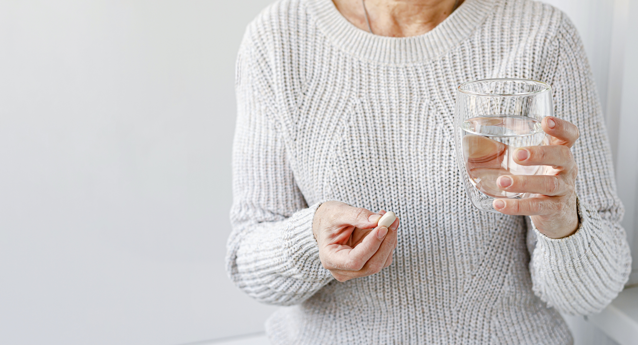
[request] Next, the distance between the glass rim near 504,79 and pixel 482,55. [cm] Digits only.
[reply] 29.9
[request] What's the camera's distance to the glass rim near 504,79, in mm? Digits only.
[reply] 696
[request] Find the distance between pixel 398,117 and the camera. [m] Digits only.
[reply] 0.985
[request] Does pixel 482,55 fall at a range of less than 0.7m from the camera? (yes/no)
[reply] no
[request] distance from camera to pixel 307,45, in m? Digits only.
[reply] 1.015
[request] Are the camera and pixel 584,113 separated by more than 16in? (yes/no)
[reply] yes
